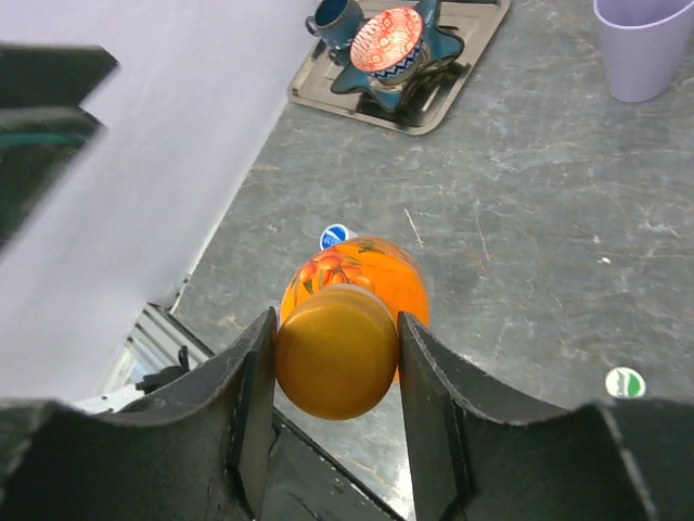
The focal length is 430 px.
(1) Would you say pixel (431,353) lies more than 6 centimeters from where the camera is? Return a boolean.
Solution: true
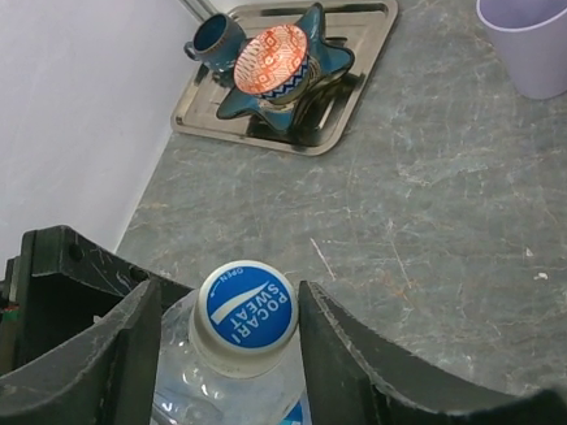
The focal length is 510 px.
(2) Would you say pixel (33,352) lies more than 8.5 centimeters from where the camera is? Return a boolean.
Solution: true
